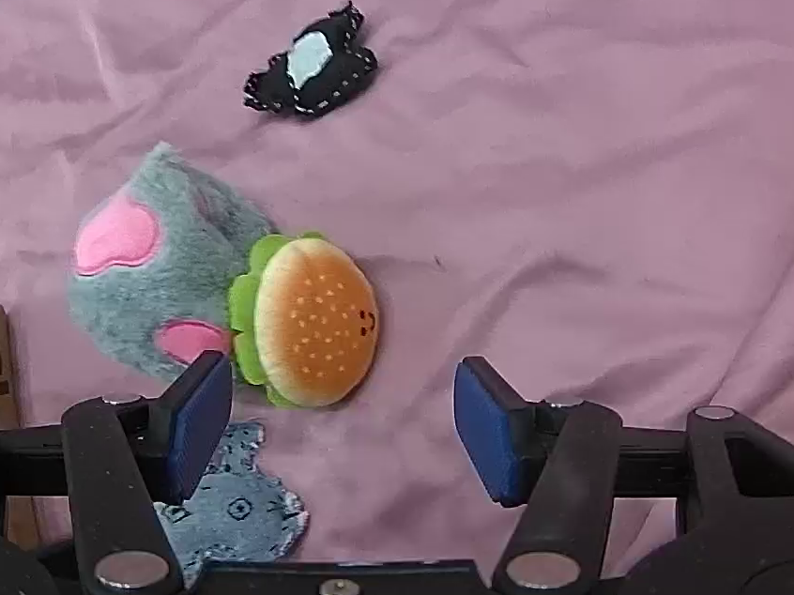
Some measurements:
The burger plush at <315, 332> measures 5.3 cm across.
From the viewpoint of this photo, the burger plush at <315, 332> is 23.5 cm away.
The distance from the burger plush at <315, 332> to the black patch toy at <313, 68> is 13.5 cm.
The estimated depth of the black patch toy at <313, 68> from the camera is 31.9 cm.
